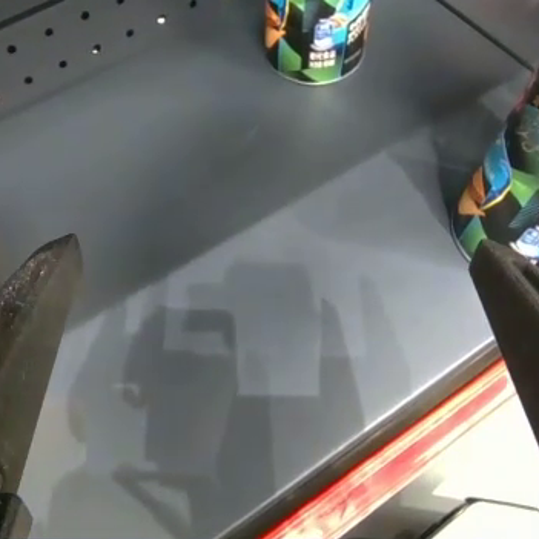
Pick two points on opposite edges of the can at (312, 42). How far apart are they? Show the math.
True size ≈ 6.1 cm
Endpoints: (266, 42), (366, 42)
Size in pixels = 366 - 266 = 100 px
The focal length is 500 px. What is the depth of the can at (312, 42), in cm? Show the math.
Distance from the camera = focal length * true size / size in pixels = 500 * 6.1 / 100 = 30.5 cm
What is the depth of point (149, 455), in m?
0.224
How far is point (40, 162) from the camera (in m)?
0.301
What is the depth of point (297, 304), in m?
0.256
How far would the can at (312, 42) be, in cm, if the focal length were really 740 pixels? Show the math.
Distance from the camera = focal length * true size / size in pixels = 740 * 6.1 / 100 = 45.1 cm
